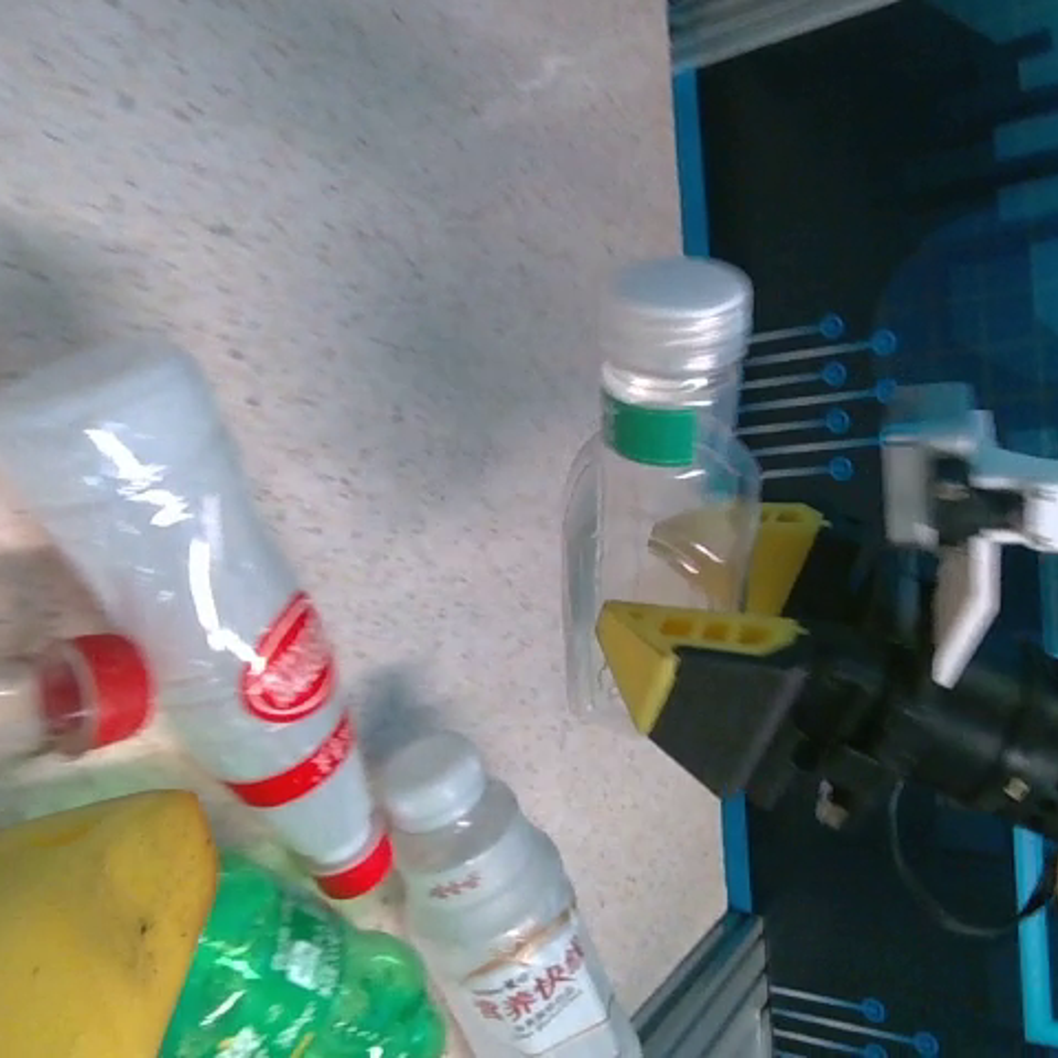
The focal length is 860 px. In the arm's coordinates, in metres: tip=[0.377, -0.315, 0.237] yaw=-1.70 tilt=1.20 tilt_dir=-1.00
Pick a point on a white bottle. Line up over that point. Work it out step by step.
White bottle: at (109, 439)
Where the gripper would land: left of the picture
Gap right in the picture ~ 0.031 m
Gap up in the picture ~ 0.075 m
Picture right, in the arm's axes = (cos(yaw), sin(yaw)) = (cos(-1.70), sin(-1.70)) = (-0.129, -0.992)
Picture up, in the arm's axes = (-sin(yaw), cos(yaw)) = (0.992, -0.129)
Move = gap right * picture right + gap up * picture up = 0.031 * (-0.129, -0.992) + 0.075 * (0.992, -0.129) = (0.070, -0.040) m
Goal = tip + move = (0.377, -0.315) + (0.070, -0.040) = (0.447, -0.355) m
Distance to move = sqrt(0.070**2 + (-0.040)**2) = 0.081 m
Lined up already (within 0.02 m)? 0.081 >= 0.02, so no
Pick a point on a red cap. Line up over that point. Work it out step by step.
Red cap: at (364, 876)
Where the gripper would land: left of the picture
Gap right in the picture ~ 0.157 m
Gap up in the picture ~ -0.053 m
Picture right, in the arm's axes = (cos(yaw), sin(yaw)) = (cos(-1.70), sin(-1.70)) = (-0.129, -0.992)
Picture up, in the arm's axes = (-sin(yaw), cos(yaw)) = (0.992, -0.129)
Move = gap right * picture right + gap up * picture up = 0.157 * (-0.129, -0.992) + (-0.053) * (0.992, -0.129) = (-0.073, -0.149) m
Goal = tip + move = (0.377, -0.315) + (-0.073, -0.149) = (0.304, -0.464) m
Distance to move = sqrt((-0.073)**2 + (-0.149)**2) = 0.166 m
Lined up already (within 0.02 m)? 0.166 >= 0.02, so no
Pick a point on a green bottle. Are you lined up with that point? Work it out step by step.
Green bottle: at (285, 981)
Where the gripper would land: left of the picture
Gap right in the picture ~ 0.096 m
Gap up in the picture ~ -0.067 m
Picture right, in the arm's axes = (cos(yaw), sin(yaw)) = (cos(-1.70), sin(-1.70)) = (-0.129, -0.992)
Picture up, in the arm's axes = (-sin(yaw), cos(yaw)) = (0.992, -0.129)
Move = gap right * picture right + gap up * picture up = 0.096 * (-0.129, -0.992) + (-0.067) * (0.992, -0.129) = (-0.079, -0.087) m
Goal = tip + move = (0.377, -0.315) + (-0.079, -0.087) = (0.298, -0.402) m
Distance to move = sqrt((-0.079)**2 + (-0.087)**2) = 0.118 m
Lined up (within 0.02 m)? 0.118 >= 0.02, so no
